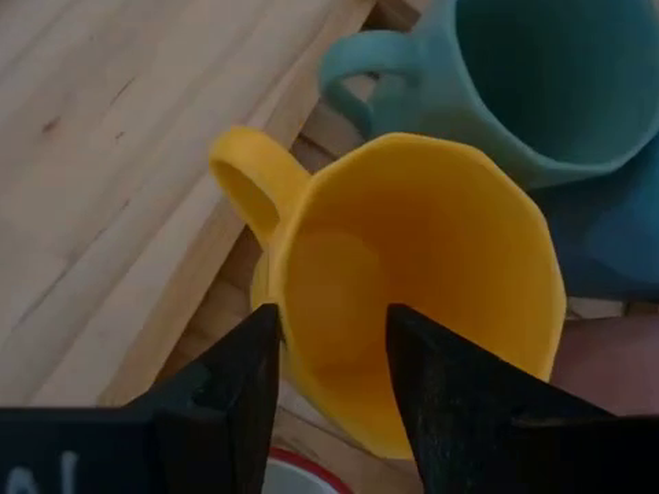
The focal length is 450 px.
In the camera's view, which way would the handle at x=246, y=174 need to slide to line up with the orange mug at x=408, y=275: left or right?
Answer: right
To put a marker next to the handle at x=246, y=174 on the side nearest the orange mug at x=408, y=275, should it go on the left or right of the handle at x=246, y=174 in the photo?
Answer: right
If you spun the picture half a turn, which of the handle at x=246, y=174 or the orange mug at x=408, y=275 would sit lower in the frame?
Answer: the handle
